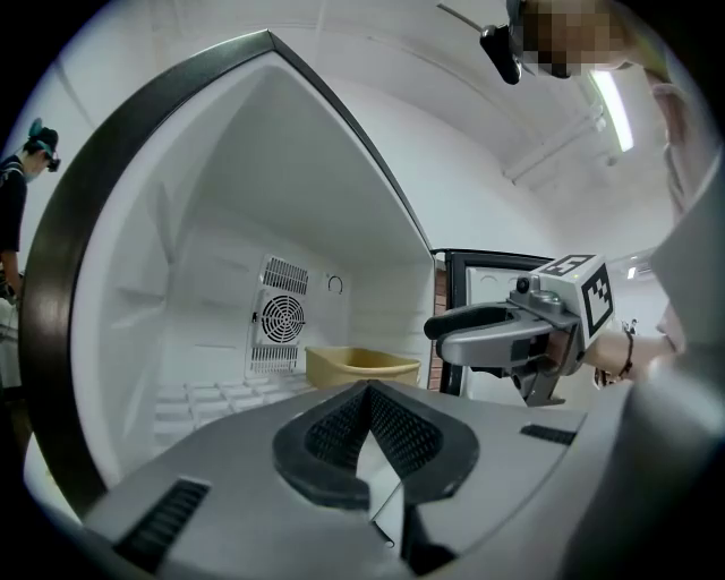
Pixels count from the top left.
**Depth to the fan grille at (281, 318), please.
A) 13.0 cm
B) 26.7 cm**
B

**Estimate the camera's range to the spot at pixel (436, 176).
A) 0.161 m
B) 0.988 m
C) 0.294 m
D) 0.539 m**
B

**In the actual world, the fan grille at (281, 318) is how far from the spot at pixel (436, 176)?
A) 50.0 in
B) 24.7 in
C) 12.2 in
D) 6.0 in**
A

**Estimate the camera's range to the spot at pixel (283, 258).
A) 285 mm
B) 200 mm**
A

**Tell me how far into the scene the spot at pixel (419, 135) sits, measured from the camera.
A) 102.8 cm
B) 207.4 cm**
A

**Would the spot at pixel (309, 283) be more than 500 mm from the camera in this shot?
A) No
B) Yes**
A

